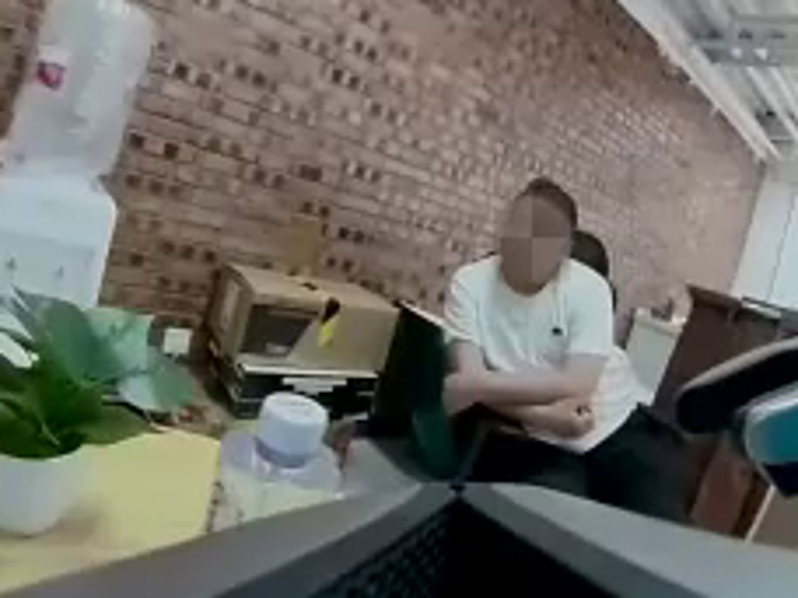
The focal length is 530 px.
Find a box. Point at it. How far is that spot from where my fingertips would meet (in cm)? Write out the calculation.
Where the fingertips would meet: pixel (485, 484), depth ≈ 11.0 cm
Box: pixel (271, 316), depth ≈ 176.7 cm
Forward = object depth - fingertip depth = 176.7 - 11.0 = 165.7 cm
Right of the fingertips ≈ -62.4 cm
Down from the fingertips ≈ 20.4 cm
Straight-line distance = √(forward² + right² + down²) = √(165.7² + (-62.4)² + 20.4²) = 178.2 cm
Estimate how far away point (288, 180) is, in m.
2.135
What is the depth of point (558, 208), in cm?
160.9
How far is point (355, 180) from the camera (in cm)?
233.5
